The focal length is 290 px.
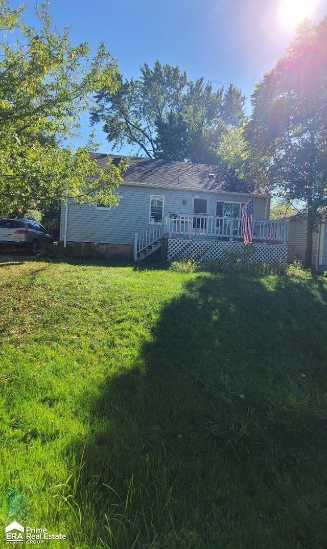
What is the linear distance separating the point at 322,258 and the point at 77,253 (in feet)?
38.8

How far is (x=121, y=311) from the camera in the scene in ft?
16.7

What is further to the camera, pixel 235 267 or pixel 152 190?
pixel 152 190

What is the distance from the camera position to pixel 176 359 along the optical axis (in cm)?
382

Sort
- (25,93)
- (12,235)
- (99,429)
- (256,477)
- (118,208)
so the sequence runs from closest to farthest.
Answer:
1. (256,477)
2. (99,429)
3. (25,93)
4. (12,235)
5. (118,208)

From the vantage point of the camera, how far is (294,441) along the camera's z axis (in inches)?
100

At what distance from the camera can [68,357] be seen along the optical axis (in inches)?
148

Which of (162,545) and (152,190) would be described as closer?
(162,545)

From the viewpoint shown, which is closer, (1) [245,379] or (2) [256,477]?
(2) [256,477]

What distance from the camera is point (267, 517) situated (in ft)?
5.91

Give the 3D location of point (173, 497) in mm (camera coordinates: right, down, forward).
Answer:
(66, 1478, 1919)

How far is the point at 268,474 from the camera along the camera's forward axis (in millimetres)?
2180

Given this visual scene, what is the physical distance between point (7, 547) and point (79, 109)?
7.75 meters

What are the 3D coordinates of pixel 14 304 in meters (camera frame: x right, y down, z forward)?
(-2.76, 0.56, 5.35)

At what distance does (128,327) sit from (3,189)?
3912mm

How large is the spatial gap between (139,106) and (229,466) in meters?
33.6

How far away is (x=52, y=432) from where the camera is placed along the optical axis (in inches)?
96.0

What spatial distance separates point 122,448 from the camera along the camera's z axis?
90.8 inches

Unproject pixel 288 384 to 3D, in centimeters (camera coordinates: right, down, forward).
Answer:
(146, 128, 338)

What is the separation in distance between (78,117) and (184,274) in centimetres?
487

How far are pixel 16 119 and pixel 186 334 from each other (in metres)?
5.35

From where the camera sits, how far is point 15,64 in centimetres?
553

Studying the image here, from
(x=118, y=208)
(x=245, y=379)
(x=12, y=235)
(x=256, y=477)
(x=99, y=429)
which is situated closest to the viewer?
(x=256, y=477)
